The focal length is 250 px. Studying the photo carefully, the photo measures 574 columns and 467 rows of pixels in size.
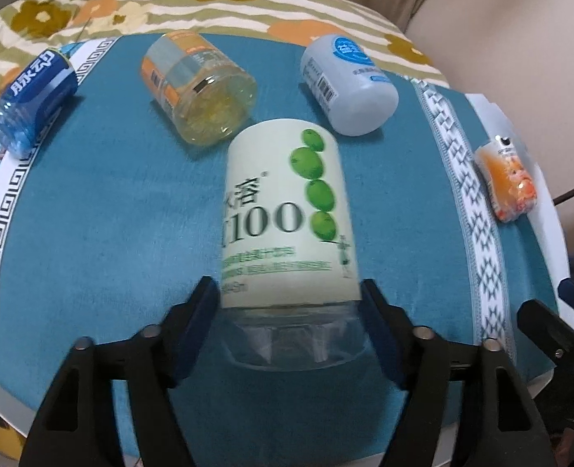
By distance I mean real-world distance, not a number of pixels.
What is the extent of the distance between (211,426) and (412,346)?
0.116 meters

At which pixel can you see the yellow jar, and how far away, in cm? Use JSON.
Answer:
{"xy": [200, 86], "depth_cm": 11.7}

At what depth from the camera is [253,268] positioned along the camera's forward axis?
92 millimetres

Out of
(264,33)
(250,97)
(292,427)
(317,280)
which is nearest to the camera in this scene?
(317,280)

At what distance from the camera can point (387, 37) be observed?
2.282 ft

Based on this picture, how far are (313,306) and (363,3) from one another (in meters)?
1.511

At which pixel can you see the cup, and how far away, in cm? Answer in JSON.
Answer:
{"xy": [286, 215], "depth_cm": 9.5}

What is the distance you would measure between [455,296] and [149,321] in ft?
0.719

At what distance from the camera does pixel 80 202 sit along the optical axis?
0.133 m

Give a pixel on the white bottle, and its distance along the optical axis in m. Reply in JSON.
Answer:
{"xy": [347, 86], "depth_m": 0.152}

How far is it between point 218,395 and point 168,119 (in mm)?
194

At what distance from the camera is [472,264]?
0.186 metres

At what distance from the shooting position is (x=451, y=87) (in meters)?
0.762

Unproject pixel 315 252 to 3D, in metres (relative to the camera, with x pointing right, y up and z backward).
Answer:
(0.010, -0.007, -0.092)

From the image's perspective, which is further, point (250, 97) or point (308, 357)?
point (250, 97)

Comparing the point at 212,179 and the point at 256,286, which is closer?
the point at 256,286

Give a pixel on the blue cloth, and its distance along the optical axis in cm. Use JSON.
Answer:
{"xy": [126, 219], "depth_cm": 13.9}

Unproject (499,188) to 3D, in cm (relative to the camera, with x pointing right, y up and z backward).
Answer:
(22.6, 4.3, -19.6)

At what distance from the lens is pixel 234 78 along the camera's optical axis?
0.416ft

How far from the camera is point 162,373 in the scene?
6.0 cm

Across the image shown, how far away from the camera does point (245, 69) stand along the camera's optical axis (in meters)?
0.207
